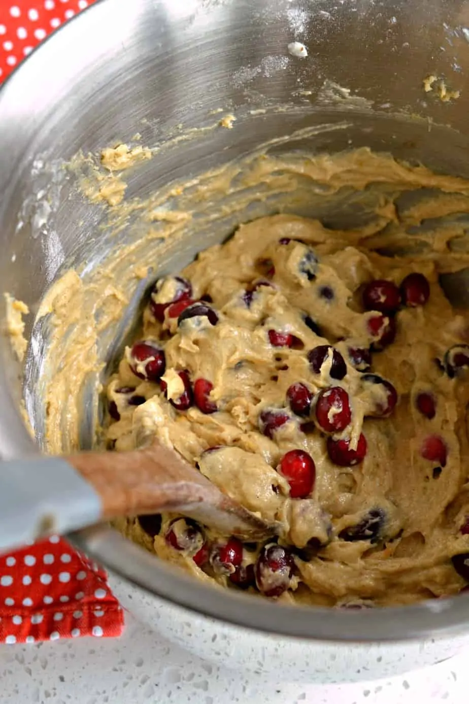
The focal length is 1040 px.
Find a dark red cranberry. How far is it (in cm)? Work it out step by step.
Pixel: (274, 569)
Edge pixels: (271, 596), (276, 543)
Span in the image = sqrt((276 - 271)^2 + (596 - 543)^2) = 53 px
Real span ≈ 1.8 cm
Distance = focal length * real span / span in the image = 1040 * 1.8 / 53 = 35.3 cm
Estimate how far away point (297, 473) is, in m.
0.38
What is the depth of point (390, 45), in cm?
37.5
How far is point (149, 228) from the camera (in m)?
0.41
